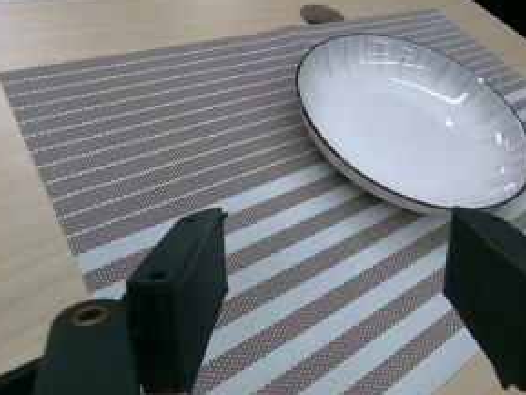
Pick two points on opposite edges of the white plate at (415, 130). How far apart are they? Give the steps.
Real size ≈ 17.7 cm
Opposite edges: (299, 70), (525, 183)
Apparent size = √((525 - 299)² + (183 - 70)²) = 253 px
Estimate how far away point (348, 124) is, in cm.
30.4
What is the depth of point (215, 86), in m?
0.299
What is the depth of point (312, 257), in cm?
23.1
